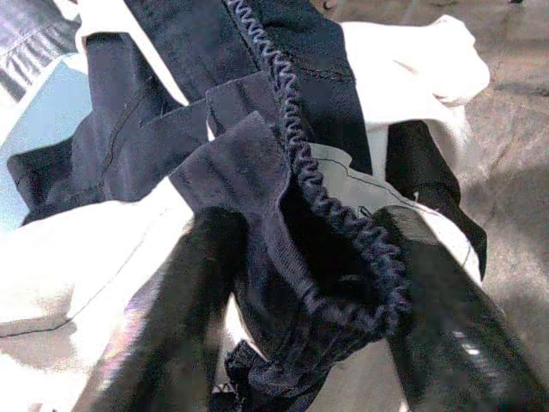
Question: How far into the scene is pixel x=322, y=203, counting from the camera (inches)?
Answer: 3.0

Question: need distance pixel x=242, y=247 to pixel x=440, y=259
Measure in inches.
Answer: 1.9

Question: Can you tell me whether pixel x=108, y=146 or pixel x=440, y=259 is closer to the camera?
Answer: pixel x=440, y=259

Question: Pixel x=322, y=203 to pixel x=108, y=146, how far (inches)?
Answer: 5.9

Question: Of pixel x=242, y=247 and pixel x=379, y=189, which lies nearer to the camera?
Answer: pixel x=242, y=247

Question: Distance of pixel x=323, y=77 relative to pixel x=135, y=57 (inches)?
Answer: 3.5

